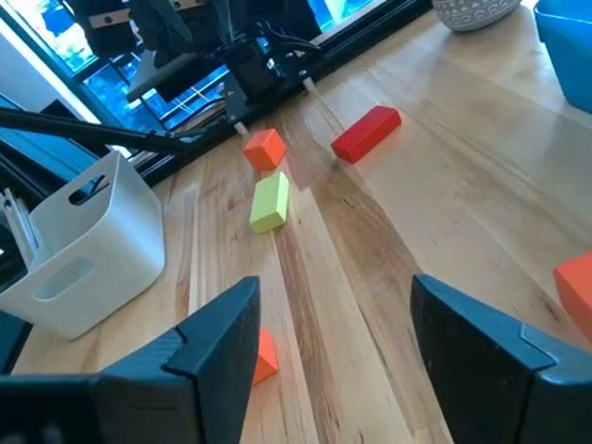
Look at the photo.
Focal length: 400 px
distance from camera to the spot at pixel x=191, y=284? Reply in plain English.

The spot at pixel x=191, y=284 appears at a camera distance of 34.8 centimeters.

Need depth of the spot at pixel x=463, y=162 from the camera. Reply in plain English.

The spot at pixel x=463, y=162 is at a depth of 27.9 centimeters.

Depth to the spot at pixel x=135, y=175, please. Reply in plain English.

The spot at pixel x=135, y=175 is at a depth of 46.5 centimeters.

